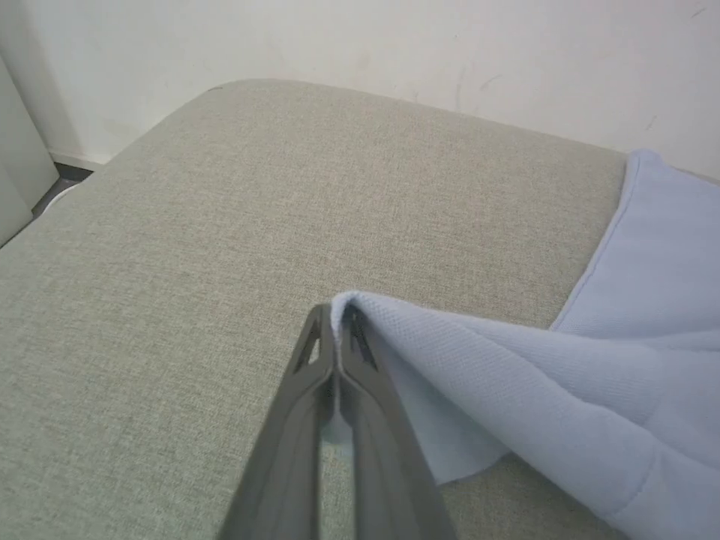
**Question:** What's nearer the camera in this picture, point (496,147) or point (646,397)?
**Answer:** The nearer one is point (646,397).

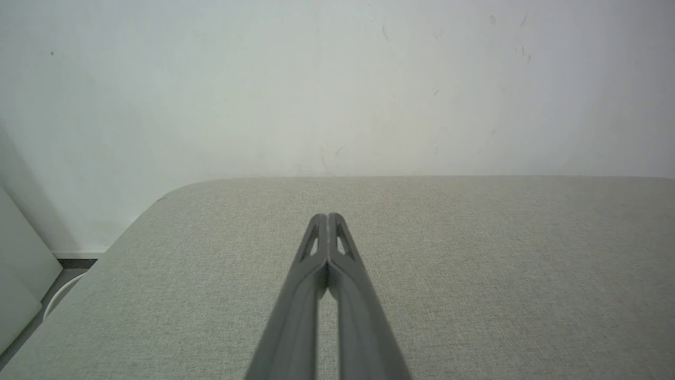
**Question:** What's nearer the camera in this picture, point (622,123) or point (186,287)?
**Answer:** The nearer one is point (186,287).

